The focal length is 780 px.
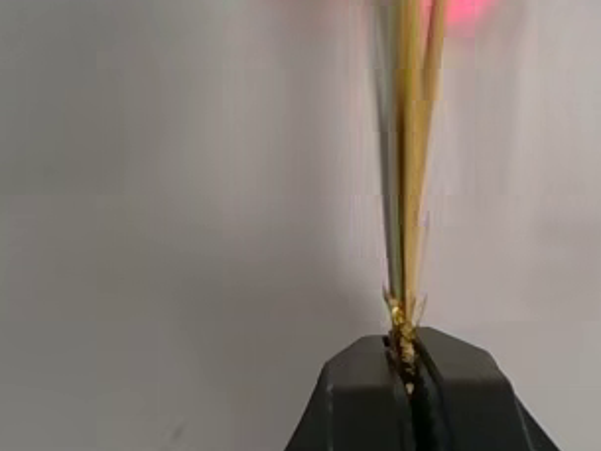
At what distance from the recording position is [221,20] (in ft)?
0.411

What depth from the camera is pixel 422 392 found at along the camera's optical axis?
78mm

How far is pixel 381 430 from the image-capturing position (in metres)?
0.069

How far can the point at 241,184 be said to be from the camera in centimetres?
11.8

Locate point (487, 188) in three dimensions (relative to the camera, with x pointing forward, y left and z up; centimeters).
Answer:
(12.1, -2.9, 0.6)

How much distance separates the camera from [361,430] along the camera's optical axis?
0.069 m

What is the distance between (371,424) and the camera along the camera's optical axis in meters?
0.070

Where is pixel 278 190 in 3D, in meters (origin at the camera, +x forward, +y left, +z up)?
(0.117, 0.003, 0.005)

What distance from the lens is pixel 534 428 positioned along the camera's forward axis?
0.069m

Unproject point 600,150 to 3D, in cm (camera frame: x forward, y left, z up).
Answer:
(12.1, -4.7, 1.2)

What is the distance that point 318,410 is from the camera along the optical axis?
0.073 m

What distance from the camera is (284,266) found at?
115mm
